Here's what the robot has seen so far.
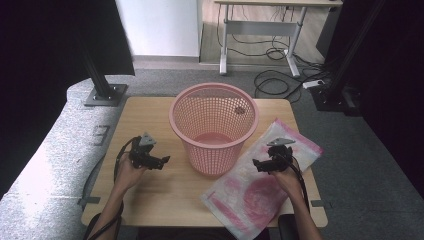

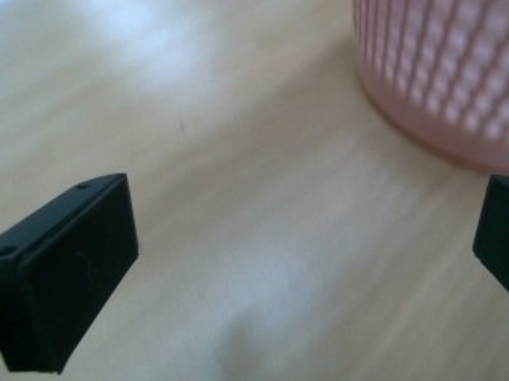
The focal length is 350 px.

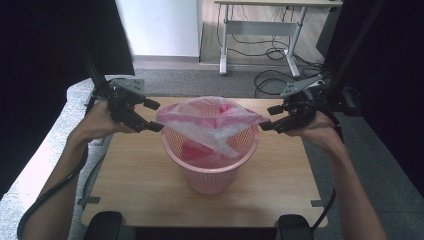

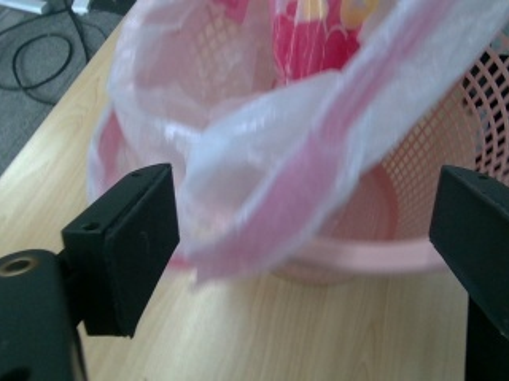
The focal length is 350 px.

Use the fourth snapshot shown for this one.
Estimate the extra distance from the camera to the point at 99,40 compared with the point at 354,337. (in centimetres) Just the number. 115
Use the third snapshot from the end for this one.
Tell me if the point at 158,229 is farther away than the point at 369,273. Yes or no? Yes.
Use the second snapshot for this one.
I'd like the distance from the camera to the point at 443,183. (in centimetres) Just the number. 18
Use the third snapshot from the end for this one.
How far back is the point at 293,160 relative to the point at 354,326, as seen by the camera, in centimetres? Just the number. 5
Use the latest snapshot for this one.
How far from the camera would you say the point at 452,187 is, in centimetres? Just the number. 9
